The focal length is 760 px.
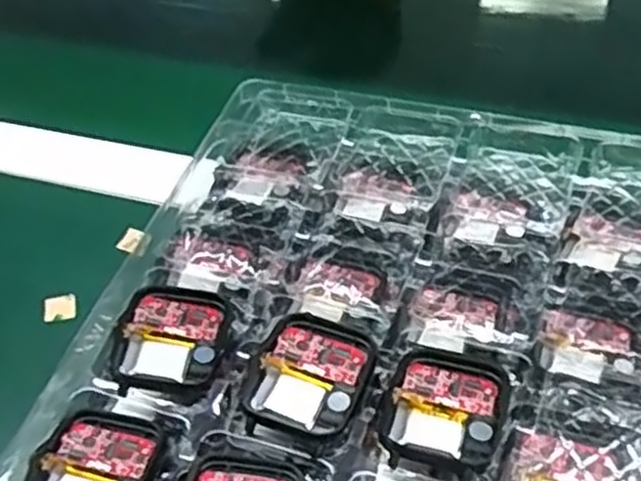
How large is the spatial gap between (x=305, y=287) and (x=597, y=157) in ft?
0.428

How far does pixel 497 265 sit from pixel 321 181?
84mm

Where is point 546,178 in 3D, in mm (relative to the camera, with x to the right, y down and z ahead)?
(94, -25, 317)

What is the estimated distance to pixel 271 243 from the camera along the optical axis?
0.306m

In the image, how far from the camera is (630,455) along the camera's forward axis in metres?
0.232

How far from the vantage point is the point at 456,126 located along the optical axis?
33.5cm

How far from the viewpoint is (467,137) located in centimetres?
33.1

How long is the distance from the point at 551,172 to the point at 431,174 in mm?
50

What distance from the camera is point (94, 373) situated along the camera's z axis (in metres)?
0.265

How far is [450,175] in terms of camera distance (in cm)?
32.2

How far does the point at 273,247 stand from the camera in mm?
304

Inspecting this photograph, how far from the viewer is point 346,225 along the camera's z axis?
31.0 centimetres

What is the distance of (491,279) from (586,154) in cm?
6.9

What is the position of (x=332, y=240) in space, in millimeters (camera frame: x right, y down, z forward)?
(5, 0, 305)

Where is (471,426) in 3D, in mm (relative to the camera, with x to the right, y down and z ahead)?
(48, 59, 234)

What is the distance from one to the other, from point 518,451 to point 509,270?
7.5 cm

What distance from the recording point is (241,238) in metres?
0.307
